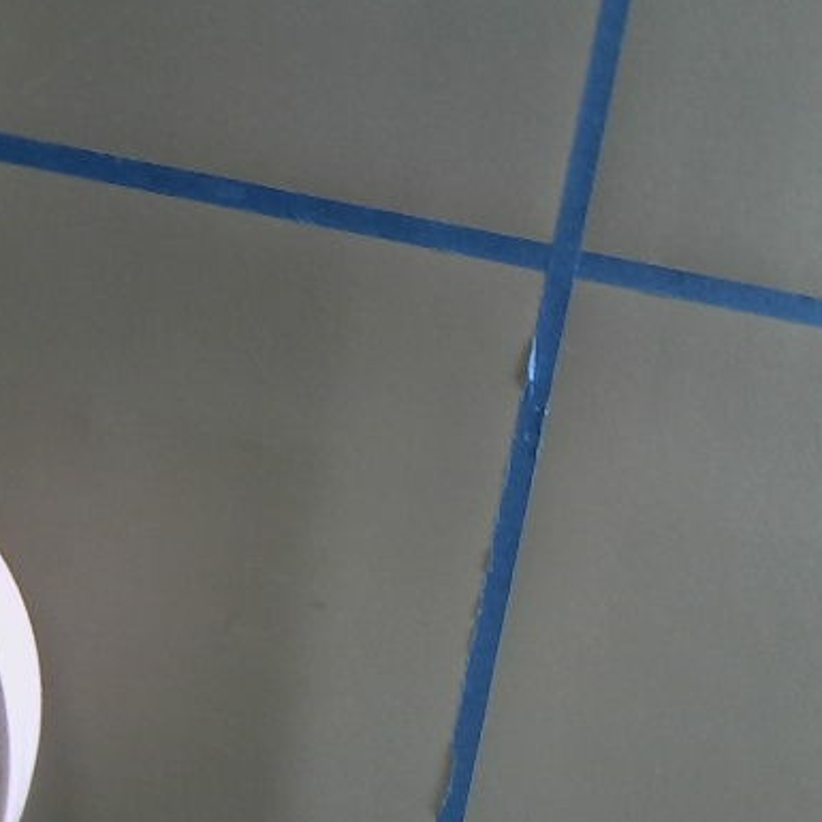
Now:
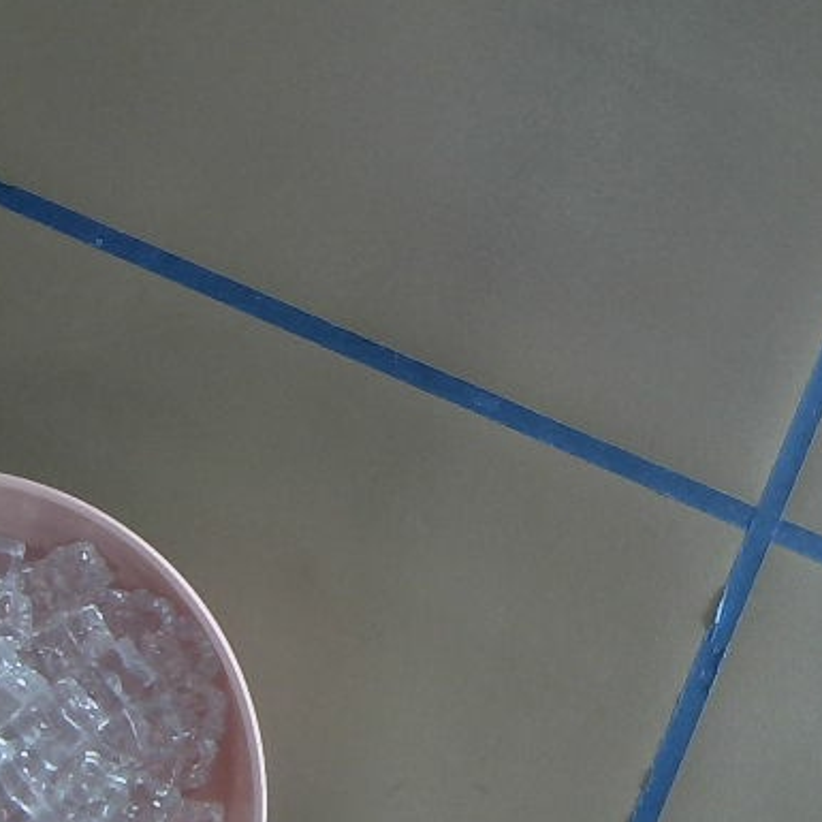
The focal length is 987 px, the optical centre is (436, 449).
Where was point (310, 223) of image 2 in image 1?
out of view
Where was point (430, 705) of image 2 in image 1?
[241, 531]
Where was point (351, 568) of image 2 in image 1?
[123, 406]
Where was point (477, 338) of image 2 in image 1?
[203, 121]
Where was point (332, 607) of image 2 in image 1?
[112, 451]
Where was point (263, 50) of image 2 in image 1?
out of view
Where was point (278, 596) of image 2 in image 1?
[52, 452]
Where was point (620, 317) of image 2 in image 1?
[358, 61]
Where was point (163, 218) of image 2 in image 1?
out of view
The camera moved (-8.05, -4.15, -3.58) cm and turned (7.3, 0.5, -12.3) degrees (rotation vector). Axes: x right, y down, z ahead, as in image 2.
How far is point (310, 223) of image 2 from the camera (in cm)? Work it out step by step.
Same point in image 1: out of view, so can't triangulate
Depth: about 40.0 cm
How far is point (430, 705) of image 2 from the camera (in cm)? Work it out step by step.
Same point in image 1: (241, 531)
Lens distortion: small
With the camera's turn undone = (241, 531) rotated by (-7.3, -0.5, 12.3) degrees = (202, 613)
Disparity in x = 202 - 430 = -228 px
Pixels from centre = 202 - 436 = -234 px
Depth = (focal length * move right - pixels from centre * move ahead) / disparity = (987 * (-8.05) - (-234) * (-3.58)) / (-228) = (-7945.35 - 837.72) / (-228) = -8783.07 / (-228) = 38.5 cm
